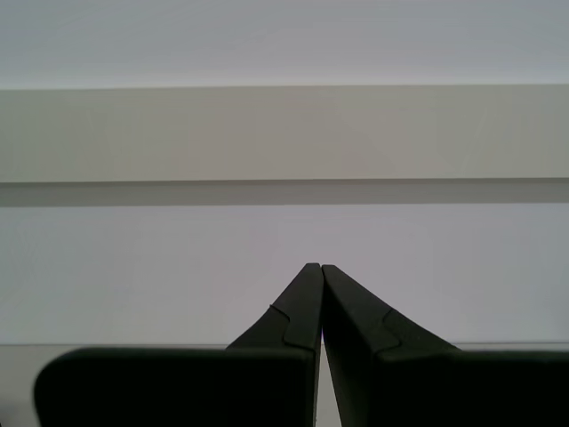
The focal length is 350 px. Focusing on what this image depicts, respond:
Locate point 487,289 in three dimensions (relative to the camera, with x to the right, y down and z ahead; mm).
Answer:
(301, 113, 521)

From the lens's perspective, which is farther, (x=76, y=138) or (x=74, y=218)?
(x=74, y=218)

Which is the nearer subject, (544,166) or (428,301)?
(544,166)

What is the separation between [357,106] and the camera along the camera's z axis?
0.40 meters

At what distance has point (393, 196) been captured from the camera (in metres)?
0.48

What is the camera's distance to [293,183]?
478 mm

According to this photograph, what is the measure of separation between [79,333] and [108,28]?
1.508ft

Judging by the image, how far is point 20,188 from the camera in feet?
1.60

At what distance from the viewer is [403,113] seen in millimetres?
408

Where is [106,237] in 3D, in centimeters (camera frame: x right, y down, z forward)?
(-27.3, 3.4, 50.8)

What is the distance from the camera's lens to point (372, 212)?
0.49 m

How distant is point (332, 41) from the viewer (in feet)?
1.37

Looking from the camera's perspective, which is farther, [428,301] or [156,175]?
[428,301]

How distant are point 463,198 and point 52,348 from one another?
67.9 centimetres

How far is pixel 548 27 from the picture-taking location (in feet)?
1.34

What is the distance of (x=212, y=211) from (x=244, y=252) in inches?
2.98

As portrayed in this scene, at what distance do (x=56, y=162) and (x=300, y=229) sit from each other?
1.097 feet

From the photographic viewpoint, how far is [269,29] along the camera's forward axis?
1.356 ft

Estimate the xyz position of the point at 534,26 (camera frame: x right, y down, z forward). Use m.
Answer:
(0.292, -0.226, 0.408)

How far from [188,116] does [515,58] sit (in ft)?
1.33

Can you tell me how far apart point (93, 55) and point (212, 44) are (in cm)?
15.0
